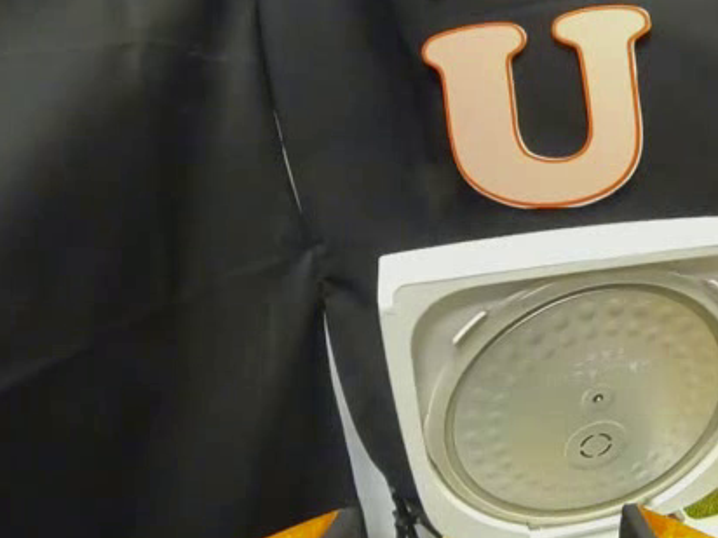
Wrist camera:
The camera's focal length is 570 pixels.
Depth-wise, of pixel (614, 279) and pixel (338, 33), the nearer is pixel (614, 279).
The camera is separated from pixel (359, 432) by 108cm.
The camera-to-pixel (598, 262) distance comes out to 25cm.
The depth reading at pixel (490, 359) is 28cm.
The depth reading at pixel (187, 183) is 77cm.
